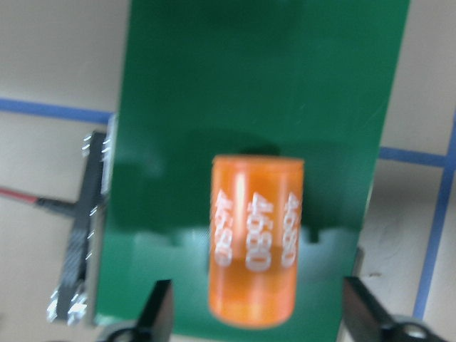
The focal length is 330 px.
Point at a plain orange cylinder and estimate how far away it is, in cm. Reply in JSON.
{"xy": [257, 189], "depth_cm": 15.3}
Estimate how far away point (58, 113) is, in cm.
25.6
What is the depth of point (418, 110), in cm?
26.0
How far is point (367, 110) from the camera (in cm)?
18.4
